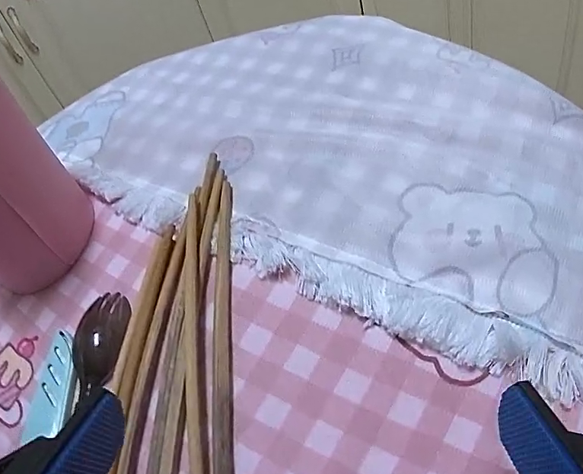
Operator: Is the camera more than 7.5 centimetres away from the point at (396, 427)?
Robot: yes
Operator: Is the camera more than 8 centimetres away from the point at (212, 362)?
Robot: yes
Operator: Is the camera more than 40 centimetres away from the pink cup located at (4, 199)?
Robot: no
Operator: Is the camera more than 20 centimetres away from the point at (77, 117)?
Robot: yes
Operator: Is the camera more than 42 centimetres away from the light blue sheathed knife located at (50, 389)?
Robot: no
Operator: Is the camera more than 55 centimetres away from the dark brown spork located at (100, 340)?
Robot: no
